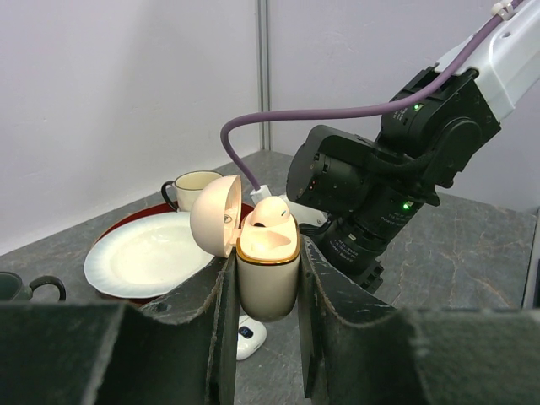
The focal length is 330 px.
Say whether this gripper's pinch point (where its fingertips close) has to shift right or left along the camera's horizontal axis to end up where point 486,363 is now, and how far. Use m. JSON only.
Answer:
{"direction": "right", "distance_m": 0.022}

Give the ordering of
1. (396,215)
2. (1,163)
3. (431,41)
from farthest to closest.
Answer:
(431,41)
(1,163)
(396,215)

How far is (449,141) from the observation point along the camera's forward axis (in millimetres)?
253

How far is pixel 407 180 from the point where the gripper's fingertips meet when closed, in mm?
178

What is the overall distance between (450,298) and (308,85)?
658 millimetres

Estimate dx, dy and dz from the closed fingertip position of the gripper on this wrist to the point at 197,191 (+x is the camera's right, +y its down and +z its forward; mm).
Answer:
(-130, -41, 409)

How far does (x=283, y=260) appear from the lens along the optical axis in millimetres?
108

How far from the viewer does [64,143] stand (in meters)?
0.616

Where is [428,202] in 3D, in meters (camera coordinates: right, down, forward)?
(0.141, -0.001, 0.302)

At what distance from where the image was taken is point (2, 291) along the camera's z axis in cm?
37.6

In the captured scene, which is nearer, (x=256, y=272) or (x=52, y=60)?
(x=256, y=272)

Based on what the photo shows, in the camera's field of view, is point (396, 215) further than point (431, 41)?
No

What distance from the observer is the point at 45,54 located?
1.827 feet

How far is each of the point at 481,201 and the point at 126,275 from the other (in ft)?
2.403

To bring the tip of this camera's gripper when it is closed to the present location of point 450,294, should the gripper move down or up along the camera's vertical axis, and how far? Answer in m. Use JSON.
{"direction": "down", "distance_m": 0.107}

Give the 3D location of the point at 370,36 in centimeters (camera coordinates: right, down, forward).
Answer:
(22.1, -38.5, 75.6)

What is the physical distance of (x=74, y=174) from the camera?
647mm

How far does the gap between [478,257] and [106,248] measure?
23.05 inches

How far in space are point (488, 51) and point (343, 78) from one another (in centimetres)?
62.0

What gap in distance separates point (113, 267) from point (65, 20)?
0.438 m

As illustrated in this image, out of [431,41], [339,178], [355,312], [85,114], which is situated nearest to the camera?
[355,312]

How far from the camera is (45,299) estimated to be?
461 mm

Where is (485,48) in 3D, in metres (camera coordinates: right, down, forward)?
(0.161, -0.119, 0.251)

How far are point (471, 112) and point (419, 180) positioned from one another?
64 millimetres

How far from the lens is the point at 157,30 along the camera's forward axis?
69.7cm

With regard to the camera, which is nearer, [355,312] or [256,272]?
[355,312]

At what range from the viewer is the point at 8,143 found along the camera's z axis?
55.1 cm
